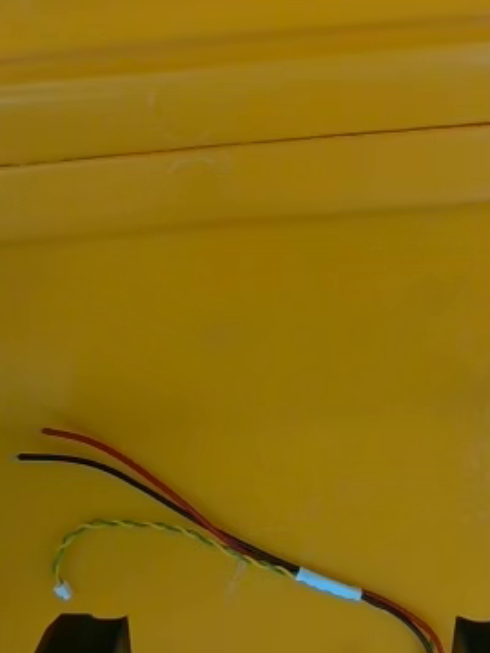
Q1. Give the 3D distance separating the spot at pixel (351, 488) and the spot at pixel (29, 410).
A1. 108 mm.

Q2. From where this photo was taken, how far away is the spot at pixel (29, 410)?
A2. 236 mm.

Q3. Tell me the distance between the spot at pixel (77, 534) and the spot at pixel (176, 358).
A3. 77 mm.

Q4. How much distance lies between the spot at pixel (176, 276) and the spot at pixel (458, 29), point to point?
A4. 105 mm.

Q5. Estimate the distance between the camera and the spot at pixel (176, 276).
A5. 216 mm.

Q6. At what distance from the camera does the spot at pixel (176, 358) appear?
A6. 226 mm.

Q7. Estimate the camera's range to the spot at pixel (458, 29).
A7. 182 mm.

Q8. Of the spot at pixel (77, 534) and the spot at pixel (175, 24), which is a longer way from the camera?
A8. The spot at pixel (77, 534).

